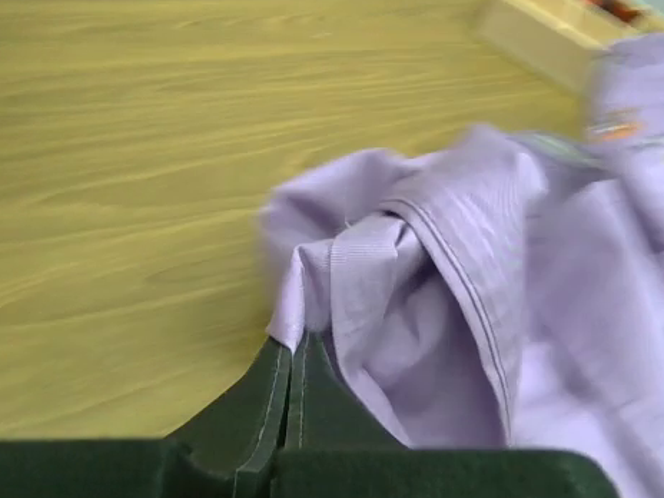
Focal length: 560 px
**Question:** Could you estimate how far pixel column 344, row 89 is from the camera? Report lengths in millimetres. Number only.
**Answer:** 516

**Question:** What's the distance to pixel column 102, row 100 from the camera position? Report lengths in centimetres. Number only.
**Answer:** 42.0

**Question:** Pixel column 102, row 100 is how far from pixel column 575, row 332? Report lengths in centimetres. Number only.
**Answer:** 36.1

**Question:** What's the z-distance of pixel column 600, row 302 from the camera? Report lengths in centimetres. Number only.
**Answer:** 30.3

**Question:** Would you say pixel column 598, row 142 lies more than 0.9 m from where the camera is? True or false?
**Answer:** false

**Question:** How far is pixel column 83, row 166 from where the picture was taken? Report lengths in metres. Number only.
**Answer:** 0.383

